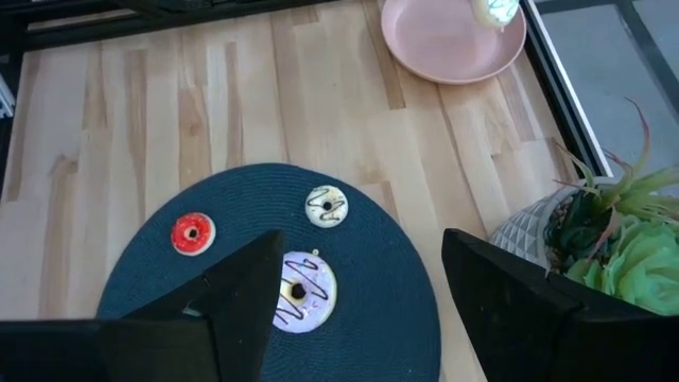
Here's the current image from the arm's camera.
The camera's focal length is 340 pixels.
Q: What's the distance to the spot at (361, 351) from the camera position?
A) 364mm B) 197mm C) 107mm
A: A)
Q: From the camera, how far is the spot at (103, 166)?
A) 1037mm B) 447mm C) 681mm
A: B)
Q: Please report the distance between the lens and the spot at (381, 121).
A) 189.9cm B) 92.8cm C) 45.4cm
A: C)
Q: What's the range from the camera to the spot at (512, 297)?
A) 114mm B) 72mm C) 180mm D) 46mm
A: B)
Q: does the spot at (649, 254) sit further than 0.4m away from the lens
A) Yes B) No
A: B)
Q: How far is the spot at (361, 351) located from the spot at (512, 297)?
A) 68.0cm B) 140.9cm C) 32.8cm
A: C)
